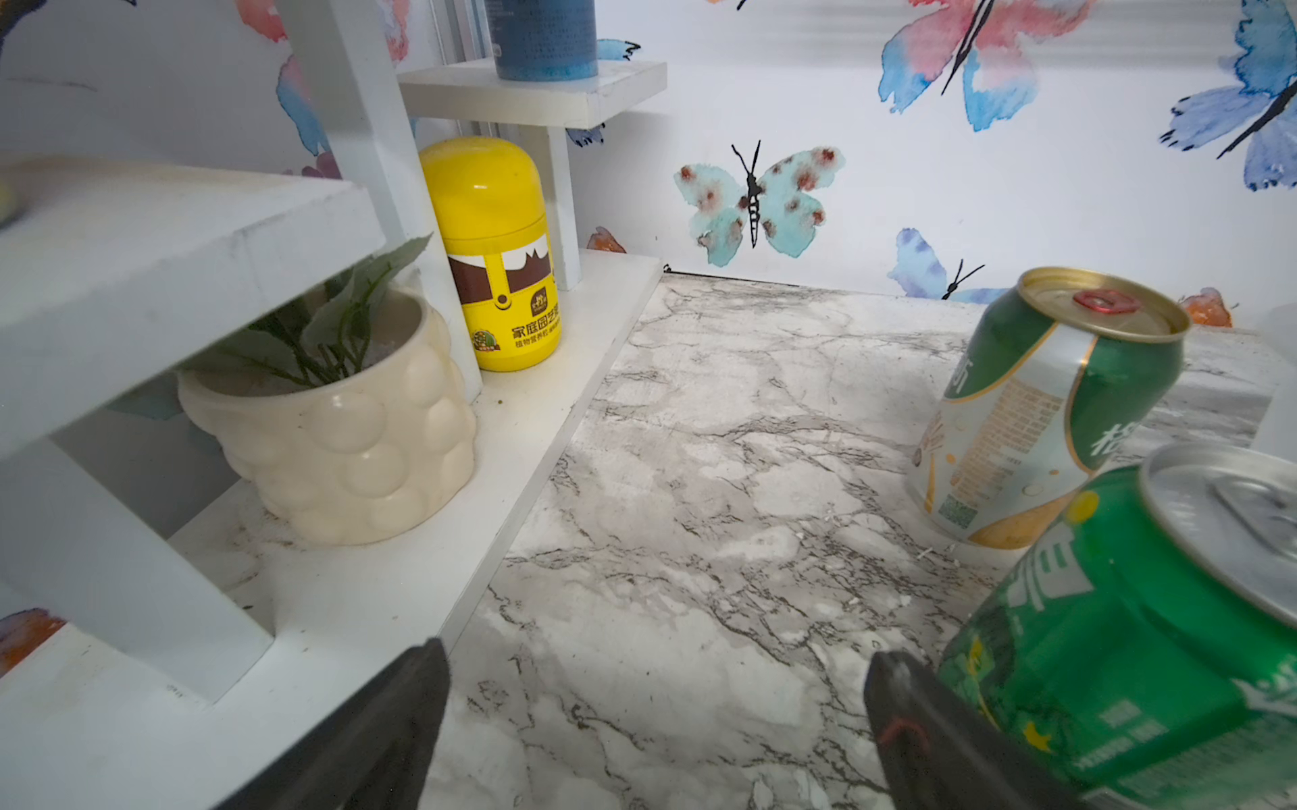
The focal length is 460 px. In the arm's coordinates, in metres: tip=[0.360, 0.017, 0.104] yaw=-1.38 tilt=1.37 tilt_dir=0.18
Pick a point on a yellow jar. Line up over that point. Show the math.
Yellow jar: pixel (484, 178)
Spot straight below the gripper: (652, 805)
Offset right in the picture ≈ -0.090 m
Offset up in the picture ≈ 0.219 m
Picture right, in the arm's axes = (cos(yaw), sin(yaw)) = (cos(-1.38), sin(-1.38)) = (0.190, -0.982)
Picture up, in the arm's axes = (-sin(yaw), cos(yaw)) = (0.982, 0.190)
Move = offset right * picture right + offset up * picture up = -0.090 * (0.190, -0.982) + 0.219 * (0.982, 0.190) = (0.198, 0.130) m
Goal = tip + move = (0.360, 0.017) + (0.198, 0.130) = (0.558, 0.147) m
Length of the move = sqrt(0.198^2 + 0.130^2) = 0.237 m
Lined up before moving (within 0.02 m)? 0.237 >= 0.02, so no
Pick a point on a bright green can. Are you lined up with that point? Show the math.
Bright green can: pixel (1123, 656)
Spot straight below the gripper: (652, 805)
Offset right in the picture ≈ 0.110 m
Offset up in the picture ≈ 0.006 m
Picture right, in the arm's axes = (cos(yaw), sin(yaw)) = (cos(-1.38), sin(-1.38)) = (0.190, -0.982)
Picture up, in the arm's axes = (-sin(yaw), cos(yaw)) = (0.982, 0.190)
Move = offset right * picture right + offset up * picture up = 0.110 * (0.190, -0.982) + 0.006 * (0.982, 0.190) = (0.027, -0.107) m
Goal = tip + move = (0.360, 0.017) + (0.027, -0.107) = (0.387, -0.090) m
Length of the move = sqrt(0.027^2 + (-0.107)^2) = 0.110 m
Lined up (within 0.02 m)? 0.110 >= 0.02, so no
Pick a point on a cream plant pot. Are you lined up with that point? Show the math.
Cream plant pot: pixel (353, 453)
Spot straight below the gripper: (652, 805)
Offset right in the picture ≈ -0.116 m
Offset up in the picture ≈ 0.087 m
Picture right, in the arm's axes = (cos(yaw), sin(yaw)) = (cos(-1.38), sin(-1.38)) = (0.190, -0.982)
Picture up, in the arm's axes = (-sin(yaw), cos(yaw)) = (0.982, 0.190)
Move = offset right * picture right + offset up * picture up = -0.116 * (0.190, -0.982) + 0.087 * (0.982, 0.190) = (0.063, 0.130) m
Goal = tip + move = (0.360, 0.017) + (0.063, 0.130) = (0.423, 0.147) m
Length of the move = sqrt(0.063^2 + 0.130^2) = 0.144 m
Lined up (within 0.02 m)? 0.144 >= 0.02, so no
